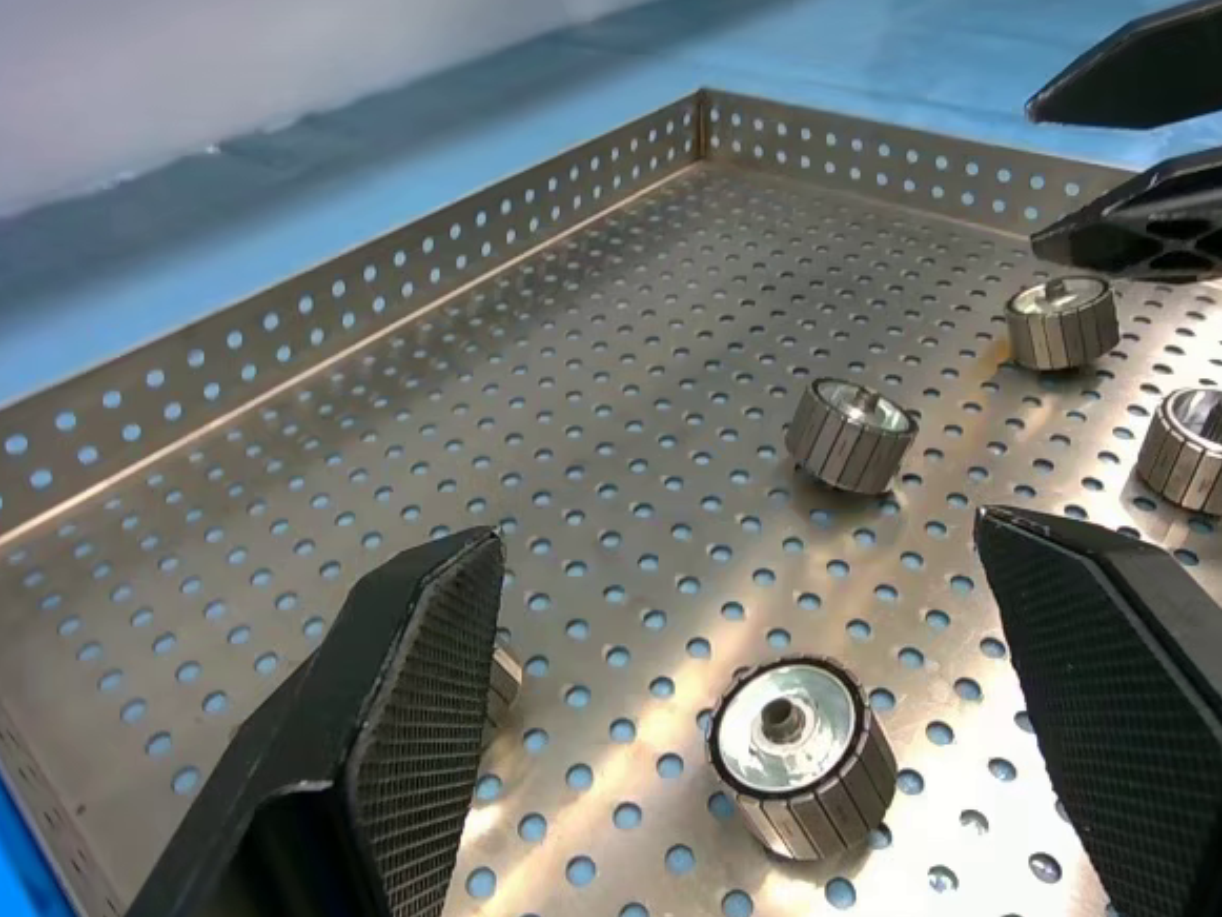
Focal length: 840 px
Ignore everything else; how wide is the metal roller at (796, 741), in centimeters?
3.2
